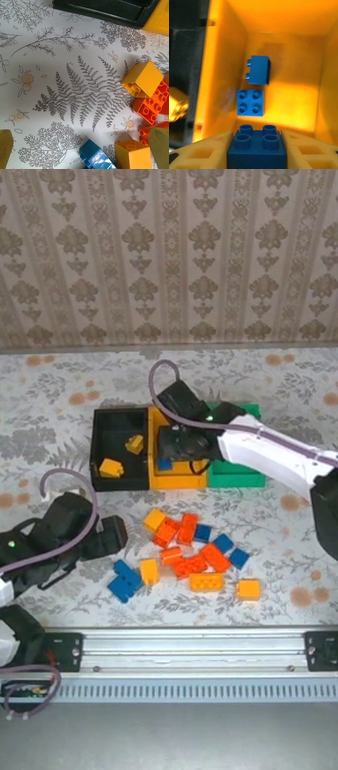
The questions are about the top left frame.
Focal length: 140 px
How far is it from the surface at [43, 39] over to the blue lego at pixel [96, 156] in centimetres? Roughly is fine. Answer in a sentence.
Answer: My estimate is 15cm.
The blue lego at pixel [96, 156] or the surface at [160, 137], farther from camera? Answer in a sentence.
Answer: The blue lego at pixel [96, 156] is the farther one.
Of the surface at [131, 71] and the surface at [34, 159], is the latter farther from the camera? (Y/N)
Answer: N
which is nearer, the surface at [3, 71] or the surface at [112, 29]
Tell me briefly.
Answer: the surface at [3, 71]
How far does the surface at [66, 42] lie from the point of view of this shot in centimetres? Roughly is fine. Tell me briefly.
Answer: Roughly 18cm.
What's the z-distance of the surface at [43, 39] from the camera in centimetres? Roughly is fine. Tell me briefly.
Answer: Estimated at 17cm.
